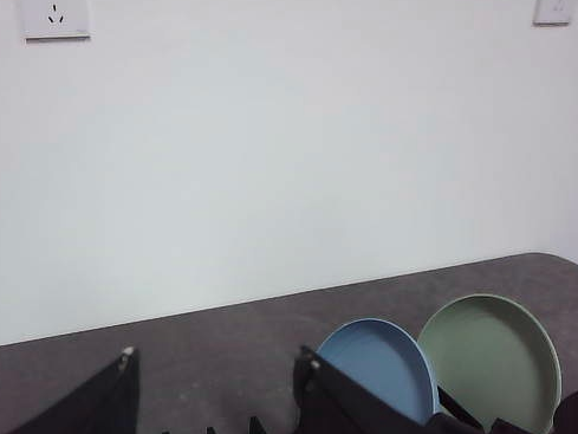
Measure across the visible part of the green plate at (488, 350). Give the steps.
True span ≈ 13.0 cm
Edges: (461, 404), (538, 322)
Apparent span = sqrt((538 - 461)^2 + (404 - 322)^2) = 112 px
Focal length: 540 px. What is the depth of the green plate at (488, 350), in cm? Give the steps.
Distance from the camera = focal length * true span / apparent span = 540 * 13.0 / 112 = 62.7 cm
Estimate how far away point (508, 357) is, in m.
0.633
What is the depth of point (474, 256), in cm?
111.4
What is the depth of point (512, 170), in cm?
104.5
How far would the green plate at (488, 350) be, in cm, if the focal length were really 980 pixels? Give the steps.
Distance from the camera = focal length * true span / apparent span = 980 * 13.0 / 112 = 113.8 cm
